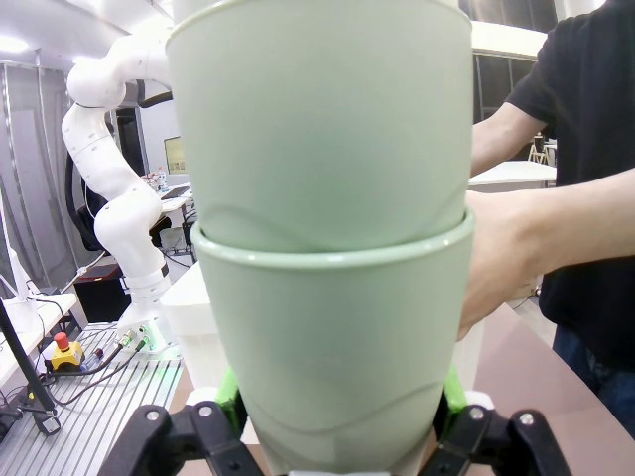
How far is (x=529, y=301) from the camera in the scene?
2154 mm

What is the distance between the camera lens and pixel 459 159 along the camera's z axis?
0.072 m

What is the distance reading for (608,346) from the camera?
443 mm

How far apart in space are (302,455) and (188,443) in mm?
35

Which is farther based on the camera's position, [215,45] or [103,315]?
[103,315]

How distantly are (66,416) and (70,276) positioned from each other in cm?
383.5

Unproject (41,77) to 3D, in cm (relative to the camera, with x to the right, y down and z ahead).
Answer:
(-316.1, -198.9, 282.9)

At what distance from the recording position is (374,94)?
0.059 meters

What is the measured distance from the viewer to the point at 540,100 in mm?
491

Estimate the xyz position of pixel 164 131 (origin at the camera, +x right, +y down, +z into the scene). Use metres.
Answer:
(-1.807, -1.417, 3.757)

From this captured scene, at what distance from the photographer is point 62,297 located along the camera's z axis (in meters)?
0.944

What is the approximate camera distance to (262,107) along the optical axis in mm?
60

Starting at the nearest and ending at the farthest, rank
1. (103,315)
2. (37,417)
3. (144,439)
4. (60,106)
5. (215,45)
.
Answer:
(215,45), (144,439), (37,417), (103,315), (60,106)

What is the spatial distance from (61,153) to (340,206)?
471.7 centimetres

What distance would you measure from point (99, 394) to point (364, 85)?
2.929 feet

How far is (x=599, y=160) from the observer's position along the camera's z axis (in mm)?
407

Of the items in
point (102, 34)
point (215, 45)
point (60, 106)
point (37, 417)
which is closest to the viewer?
point (215, 45)

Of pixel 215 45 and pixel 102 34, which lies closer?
pixel 215 45

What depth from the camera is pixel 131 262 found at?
2.458 ft

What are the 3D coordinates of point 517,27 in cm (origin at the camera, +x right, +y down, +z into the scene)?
(350.9, -395.2, 467.8)

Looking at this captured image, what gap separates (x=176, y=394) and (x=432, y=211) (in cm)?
54.5

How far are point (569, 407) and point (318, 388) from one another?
466mm

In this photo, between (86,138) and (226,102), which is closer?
(226,102)
